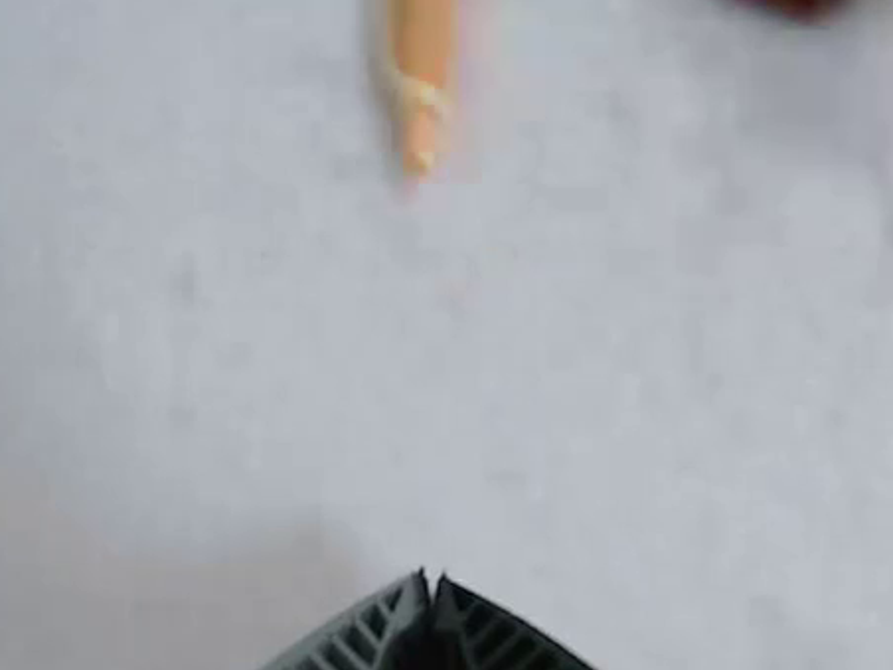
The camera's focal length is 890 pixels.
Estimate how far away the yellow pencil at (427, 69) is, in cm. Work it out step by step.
Actual size ≈ 1.3 cm
Endpoints: (390, 69), (451, 69)
Size in the image = 451 - 390 = 61 px
Depth = focal length × actual size / size in the image = 890 × 1.3 / 61 = 19.0 cm
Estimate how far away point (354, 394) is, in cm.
17.3
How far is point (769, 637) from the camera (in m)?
0.15
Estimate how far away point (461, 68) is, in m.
0.20
